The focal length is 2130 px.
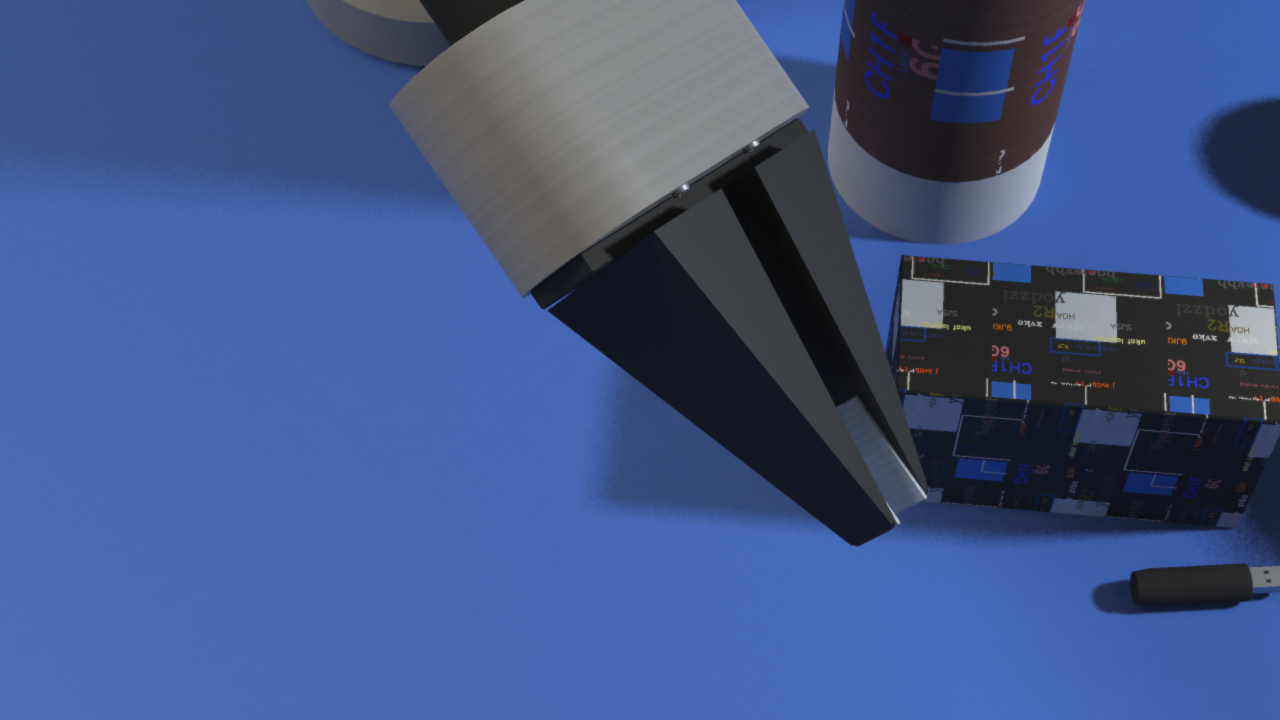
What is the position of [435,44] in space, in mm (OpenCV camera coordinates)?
(-85, -132, 888)

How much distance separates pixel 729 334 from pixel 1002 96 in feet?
0.907

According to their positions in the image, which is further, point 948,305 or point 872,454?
point 948,305

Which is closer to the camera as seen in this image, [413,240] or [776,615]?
[776,615]

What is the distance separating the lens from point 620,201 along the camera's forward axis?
0.528 meters

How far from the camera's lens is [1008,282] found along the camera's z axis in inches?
29.55

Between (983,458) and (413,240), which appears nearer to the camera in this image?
(983,458)

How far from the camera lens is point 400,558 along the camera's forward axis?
0.773 metres

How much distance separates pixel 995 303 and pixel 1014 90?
0.283 ft

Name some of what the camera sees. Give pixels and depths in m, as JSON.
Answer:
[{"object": "plug", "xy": [1202, 584], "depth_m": 0.752}]

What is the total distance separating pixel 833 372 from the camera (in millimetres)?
577

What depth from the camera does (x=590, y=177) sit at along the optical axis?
52.7 centimetres

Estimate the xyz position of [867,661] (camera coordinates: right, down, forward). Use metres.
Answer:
(0.080, 0.106, 0.749)

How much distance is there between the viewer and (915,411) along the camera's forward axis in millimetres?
735

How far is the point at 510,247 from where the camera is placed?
0.538m

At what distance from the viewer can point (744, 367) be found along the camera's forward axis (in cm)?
54.7

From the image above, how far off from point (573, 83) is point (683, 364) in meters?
0.079

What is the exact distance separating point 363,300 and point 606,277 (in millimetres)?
307
